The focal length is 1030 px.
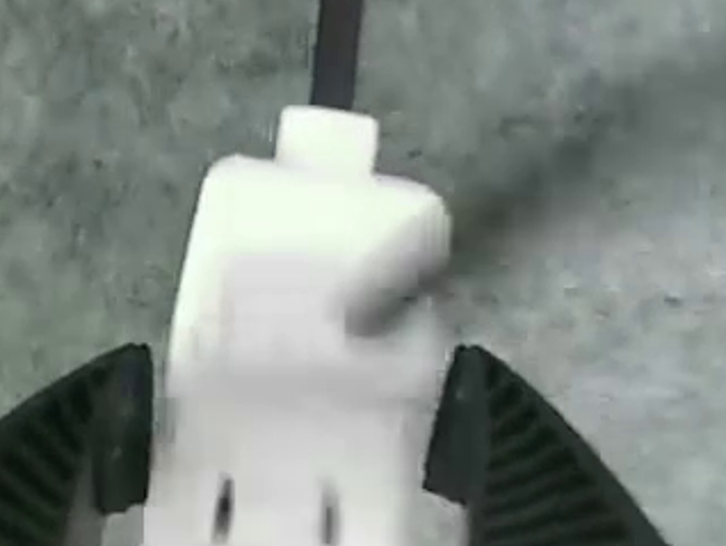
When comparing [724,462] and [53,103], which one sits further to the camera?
[724,462]

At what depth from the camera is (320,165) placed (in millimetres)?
127

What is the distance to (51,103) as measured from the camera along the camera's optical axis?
130 millimetres

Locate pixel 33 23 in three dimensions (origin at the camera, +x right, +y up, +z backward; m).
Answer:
(-0.042, 0.032, -0.126)

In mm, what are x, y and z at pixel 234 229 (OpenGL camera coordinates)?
(-15, 5, -122)

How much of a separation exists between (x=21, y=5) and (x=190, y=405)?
0.06 meters

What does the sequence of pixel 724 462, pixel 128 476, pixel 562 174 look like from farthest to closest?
pixel 724 462
pixel 562 174
pixel 128 476

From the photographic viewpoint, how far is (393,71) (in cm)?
13.9

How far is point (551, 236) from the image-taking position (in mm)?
152

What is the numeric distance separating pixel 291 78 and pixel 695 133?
0.06 metres

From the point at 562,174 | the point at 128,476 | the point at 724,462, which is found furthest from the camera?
the point at 724,462

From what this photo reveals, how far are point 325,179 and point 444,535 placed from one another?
0.07 meters

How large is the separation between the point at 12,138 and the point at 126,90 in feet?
0.05

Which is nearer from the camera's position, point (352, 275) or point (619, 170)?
point (352, 275)

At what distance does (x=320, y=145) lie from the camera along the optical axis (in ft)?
0.42

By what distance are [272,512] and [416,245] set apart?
37 millimetres

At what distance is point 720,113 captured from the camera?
5.96 inches

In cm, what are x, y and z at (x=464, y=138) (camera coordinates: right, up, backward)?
(1.4, 1.9, -14.4)

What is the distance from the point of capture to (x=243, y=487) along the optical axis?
0.13 m

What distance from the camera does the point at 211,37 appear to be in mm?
132

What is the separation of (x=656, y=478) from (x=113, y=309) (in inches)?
3.42

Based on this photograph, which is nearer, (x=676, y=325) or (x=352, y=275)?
(x=352, y=275)

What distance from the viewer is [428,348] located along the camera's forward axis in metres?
0.13
